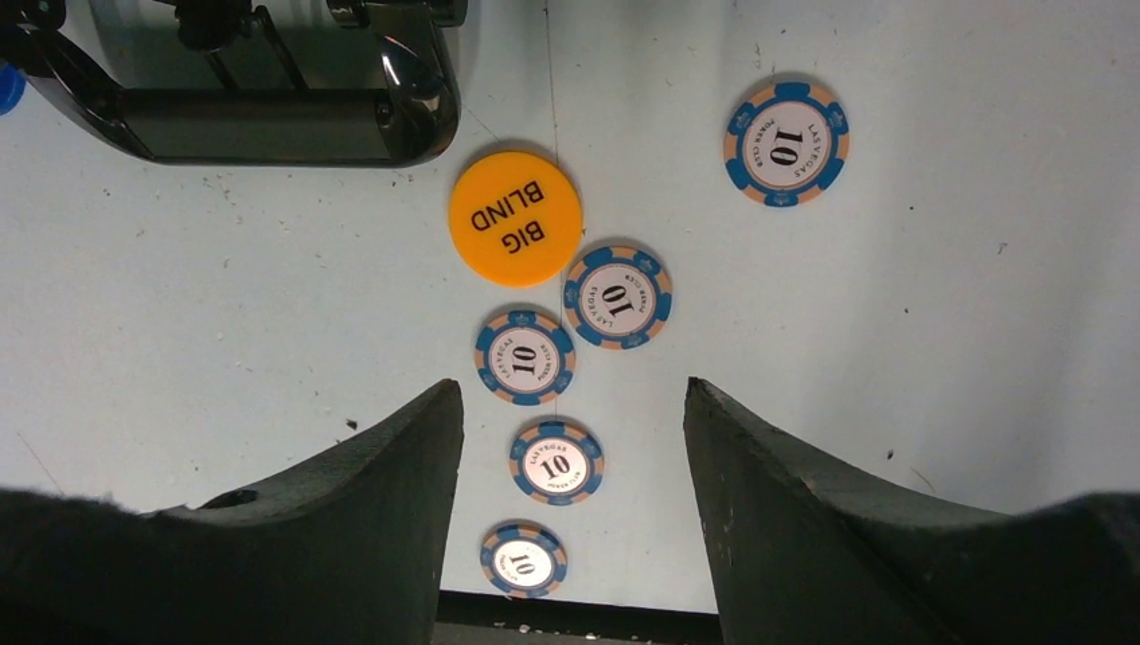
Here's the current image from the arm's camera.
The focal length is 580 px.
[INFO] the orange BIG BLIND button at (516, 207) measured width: 48 mm
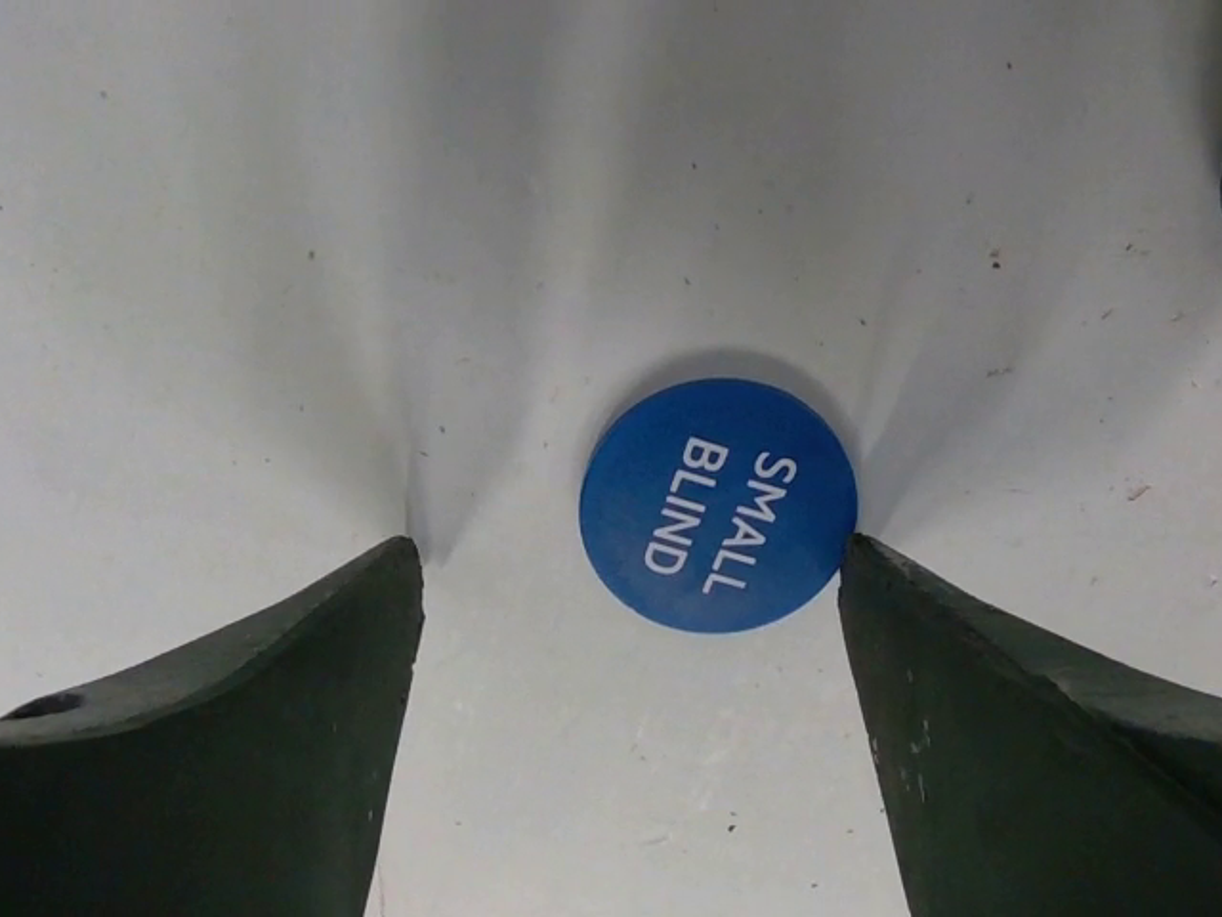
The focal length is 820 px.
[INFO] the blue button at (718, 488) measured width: 49 mm
